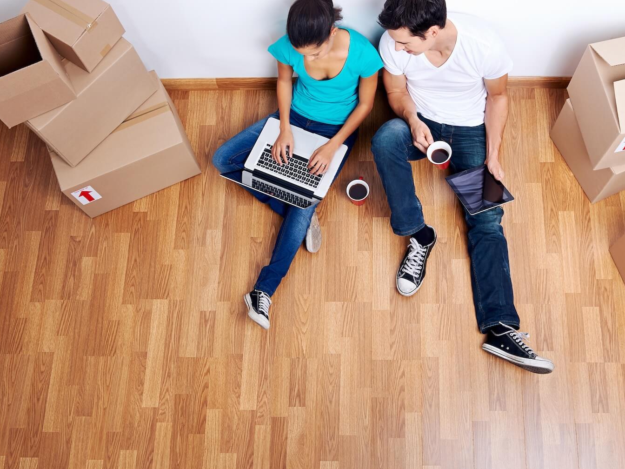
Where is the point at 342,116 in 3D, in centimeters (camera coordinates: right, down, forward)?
(11, -42, 201)

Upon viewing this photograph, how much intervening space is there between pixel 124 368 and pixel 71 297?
335 millimetres

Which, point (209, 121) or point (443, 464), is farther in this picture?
point (209, 121)

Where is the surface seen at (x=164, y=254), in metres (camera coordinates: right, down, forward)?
(-0.54, 0.07, 2.16)

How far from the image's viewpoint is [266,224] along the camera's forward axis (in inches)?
85.1

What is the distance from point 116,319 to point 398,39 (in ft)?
4.47

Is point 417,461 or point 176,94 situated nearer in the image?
point 417,461

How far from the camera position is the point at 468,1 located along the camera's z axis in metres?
1.85

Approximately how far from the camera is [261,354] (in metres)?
2.03

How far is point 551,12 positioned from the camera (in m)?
1.89

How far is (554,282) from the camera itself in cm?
202

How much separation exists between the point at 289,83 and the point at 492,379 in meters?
1.24

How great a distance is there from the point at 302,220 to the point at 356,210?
24 cm

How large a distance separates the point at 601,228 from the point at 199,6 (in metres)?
1.63

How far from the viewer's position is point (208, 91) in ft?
7.72

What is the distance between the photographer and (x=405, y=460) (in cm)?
189

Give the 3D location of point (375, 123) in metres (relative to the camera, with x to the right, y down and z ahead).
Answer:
(0.25, -0.43, 2.23)

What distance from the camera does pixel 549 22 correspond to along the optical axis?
1.93 m

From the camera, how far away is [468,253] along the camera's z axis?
80.8 inches

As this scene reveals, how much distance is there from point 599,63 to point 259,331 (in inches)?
56.0

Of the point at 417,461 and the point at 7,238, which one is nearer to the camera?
the point at 417,461
